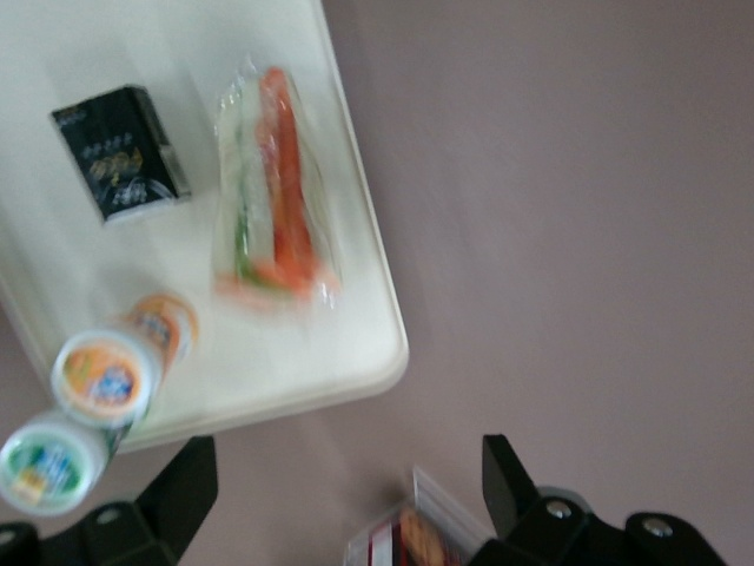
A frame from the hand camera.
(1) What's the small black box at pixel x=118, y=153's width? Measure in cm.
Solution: 5.5 cm
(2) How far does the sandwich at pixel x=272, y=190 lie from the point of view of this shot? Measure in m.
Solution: 0.258 m
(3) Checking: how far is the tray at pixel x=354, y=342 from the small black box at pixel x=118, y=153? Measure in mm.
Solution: 198 mm
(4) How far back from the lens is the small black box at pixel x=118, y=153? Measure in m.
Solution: 0.275 m
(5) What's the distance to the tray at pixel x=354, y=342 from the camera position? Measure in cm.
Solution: 34.2 cm
